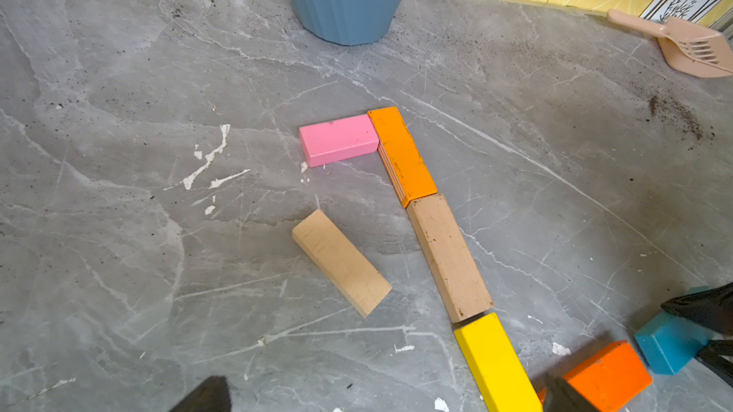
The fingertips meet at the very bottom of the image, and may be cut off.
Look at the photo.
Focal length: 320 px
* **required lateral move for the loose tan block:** left
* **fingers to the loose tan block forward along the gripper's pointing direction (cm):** 11
